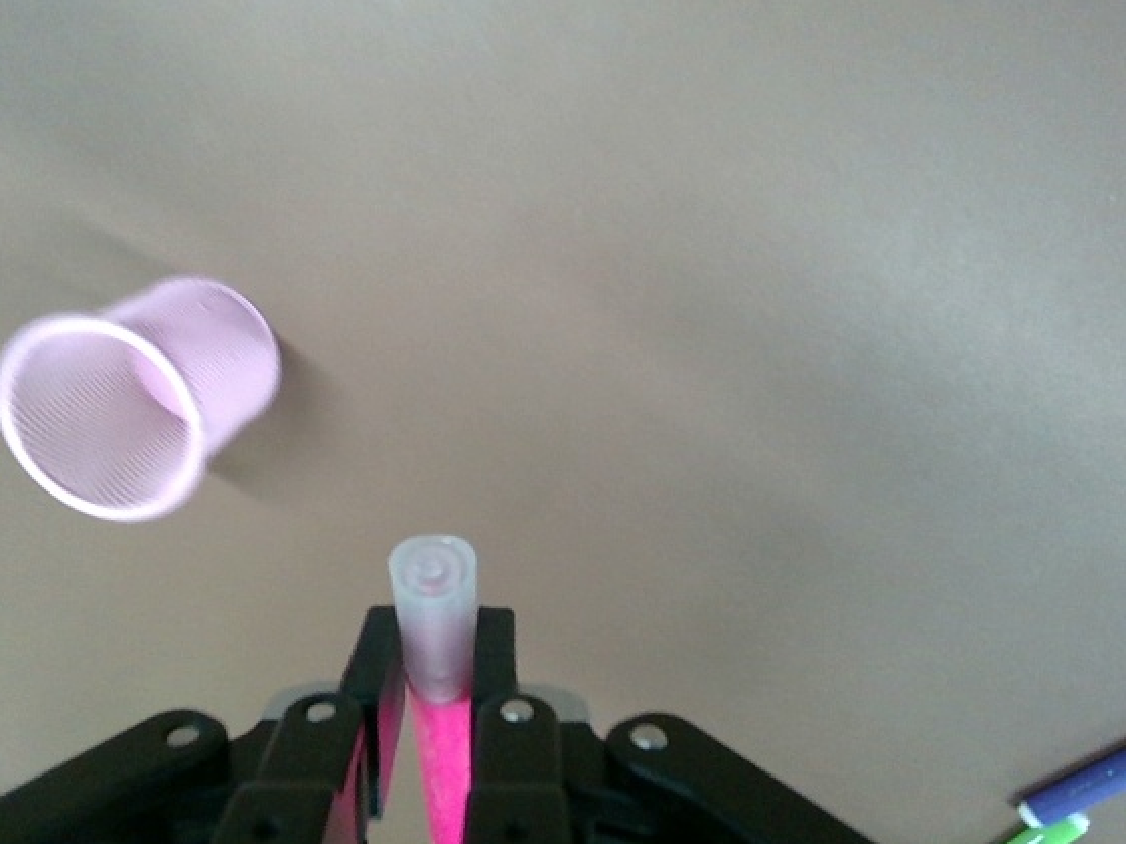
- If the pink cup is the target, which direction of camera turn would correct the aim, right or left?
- Left
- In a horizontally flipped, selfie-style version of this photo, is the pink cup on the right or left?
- Right
